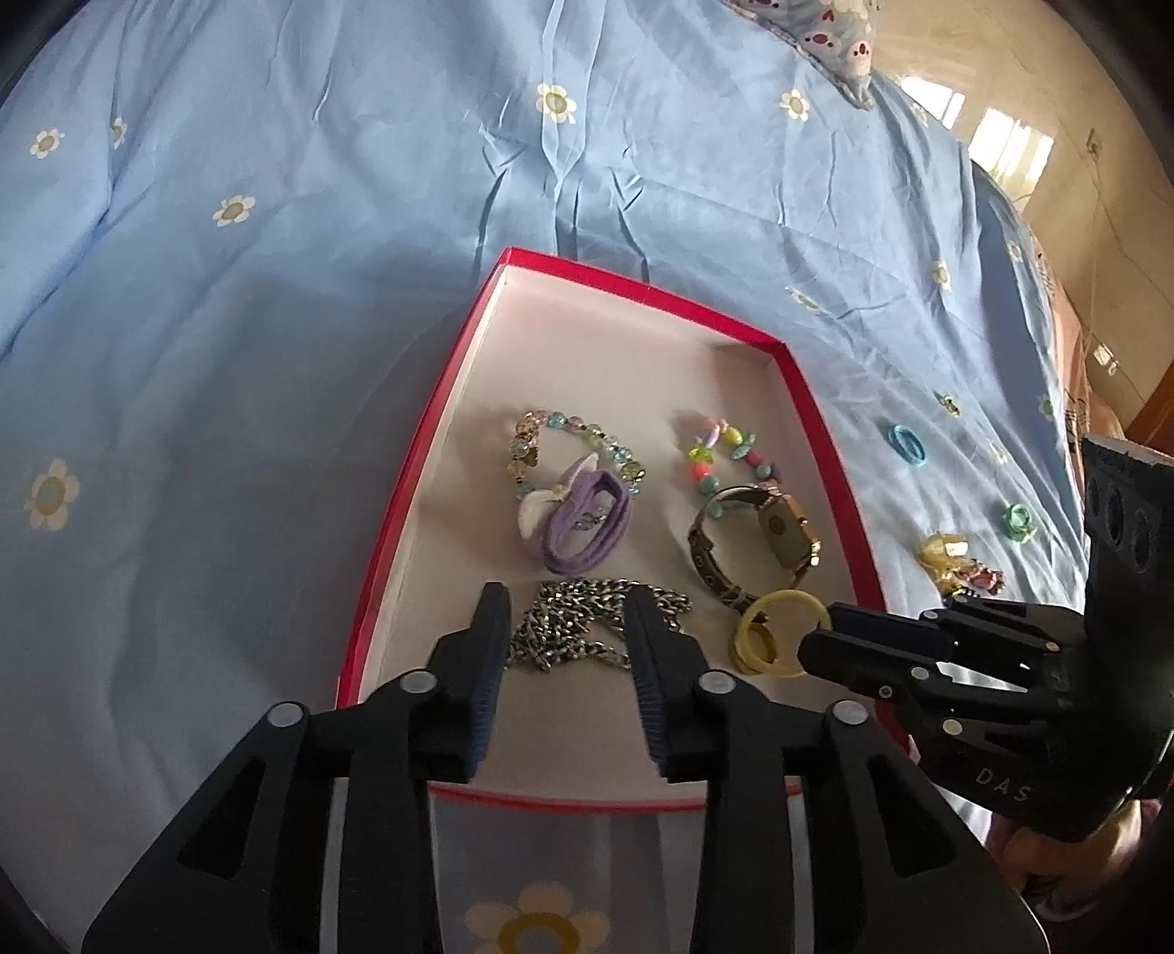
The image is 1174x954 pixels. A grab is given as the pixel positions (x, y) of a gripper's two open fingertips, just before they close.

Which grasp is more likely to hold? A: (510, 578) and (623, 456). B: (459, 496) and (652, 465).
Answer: A

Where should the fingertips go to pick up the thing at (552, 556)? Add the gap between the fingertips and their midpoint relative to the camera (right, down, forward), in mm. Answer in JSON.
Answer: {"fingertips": [[470, 530], [668, 509]], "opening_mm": 82, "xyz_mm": [4, 14, 174]}

